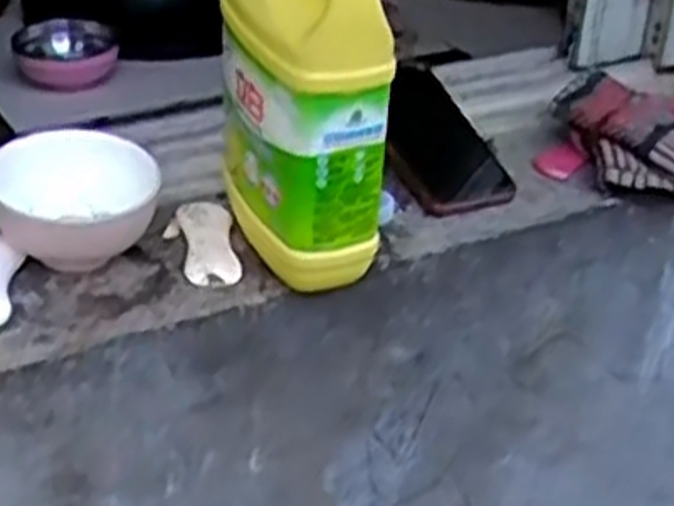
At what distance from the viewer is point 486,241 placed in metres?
0.806

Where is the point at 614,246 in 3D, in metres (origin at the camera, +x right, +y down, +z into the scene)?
(0.212, -0.005, 0.863)

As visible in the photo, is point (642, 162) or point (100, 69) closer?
point (642, 162)

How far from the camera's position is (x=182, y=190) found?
0.817 metres

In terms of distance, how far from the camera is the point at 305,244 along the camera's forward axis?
704 mm

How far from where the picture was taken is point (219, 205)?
0.788 metres

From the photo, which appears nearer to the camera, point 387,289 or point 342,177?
point 342,177

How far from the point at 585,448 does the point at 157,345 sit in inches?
17.52

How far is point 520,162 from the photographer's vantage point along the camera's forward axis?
90.1 cm

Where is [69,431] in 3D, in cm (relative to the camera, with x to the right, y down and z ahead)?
(-16.8, 11.2, 70.5)

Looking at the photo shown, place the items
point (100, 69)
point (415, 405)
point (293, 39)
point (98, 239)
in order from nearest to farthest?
1. point (293, 39)
2. point (98, 239)
3. point (415, 405)
4. point (100, 69)

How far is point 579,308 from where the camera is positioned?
34.31 inches

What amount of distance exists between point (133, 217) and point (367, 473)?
276mm

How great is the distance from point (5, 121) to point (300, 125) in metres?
0.914

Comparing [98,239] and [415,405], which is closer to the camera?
[98,239]

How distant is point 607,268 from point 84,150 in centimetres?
40.1

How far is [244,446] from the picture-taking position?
2.571 feet

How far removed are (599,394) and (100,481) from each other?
438 millimetres

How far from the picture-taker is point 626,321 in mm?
906

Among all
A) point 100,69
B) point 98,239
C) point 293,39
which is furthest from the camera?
point 100,69

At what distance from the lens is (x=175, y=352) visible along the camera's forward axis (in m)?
0.714

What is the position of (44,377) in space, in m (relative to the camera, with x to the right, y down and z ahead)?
(-0.175, 0.074, 0.671)

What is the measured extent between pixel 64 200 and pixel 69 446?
17.4cm
